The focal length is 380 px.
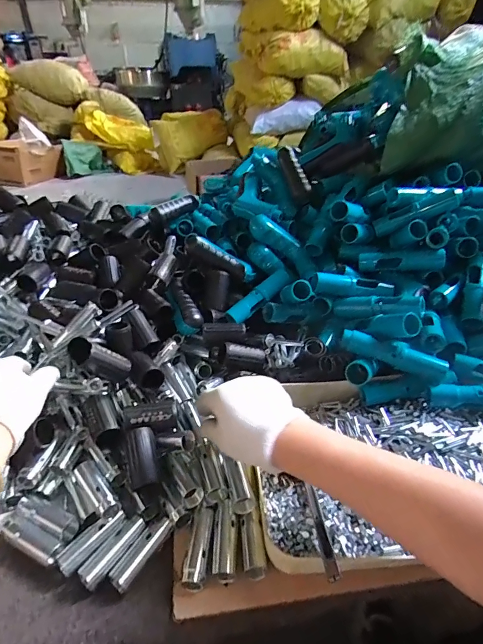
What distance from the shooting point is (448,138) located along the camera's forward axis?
599mm

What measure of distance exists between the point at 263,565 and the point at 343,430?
17.8 cm

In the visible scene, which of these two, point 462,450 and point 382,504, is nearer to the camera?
point 382,504

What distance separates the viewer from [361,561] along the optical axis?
0.342 metres

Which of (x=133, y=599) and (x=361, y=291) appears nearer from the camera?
(x=133, y=599)

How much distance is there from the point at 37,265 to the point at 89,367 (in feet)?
0.842

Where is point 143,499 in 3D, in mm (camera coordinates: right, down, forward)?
(-108, 194, 417)

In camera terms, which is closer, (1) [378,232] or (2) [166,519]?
(2) [166,519]

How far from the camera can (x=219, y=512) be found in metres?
0.394

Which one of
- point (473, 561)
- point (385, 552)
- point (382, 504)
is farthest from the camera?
point (385, 552)

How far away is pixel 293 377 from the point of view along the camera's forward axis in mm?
516

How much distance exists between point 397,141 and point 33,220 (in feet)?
2.153

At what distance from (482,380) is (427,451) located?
13.1 cm

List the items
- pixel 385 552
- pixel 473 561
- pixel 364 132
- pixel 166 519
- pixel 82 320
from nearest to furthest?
pixel 473 561 < pixel 385 552 < pixel 166 519 < pixel 82 320 < pixel 364 132

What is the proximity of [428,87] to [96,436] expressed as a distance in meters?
0.696

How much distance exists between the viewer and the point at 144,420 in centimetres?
44.3

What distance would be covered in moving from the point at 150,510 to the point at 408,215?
0.531 meters

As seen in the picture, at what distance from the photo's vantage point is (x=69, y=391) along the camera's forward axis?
50.0 centimetres

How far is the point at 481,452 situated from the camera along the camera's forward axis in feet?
1.349

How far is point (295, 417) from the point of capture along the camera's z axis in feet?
1.204

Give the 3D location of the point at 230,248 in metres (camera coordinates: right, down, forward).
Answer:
(-0.019, -0.125, 0.644)

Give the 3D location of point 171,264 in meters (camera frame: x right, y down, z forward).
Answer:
(-0.111, -0.092, 0.608)

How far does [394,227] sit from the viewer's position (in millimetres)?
591
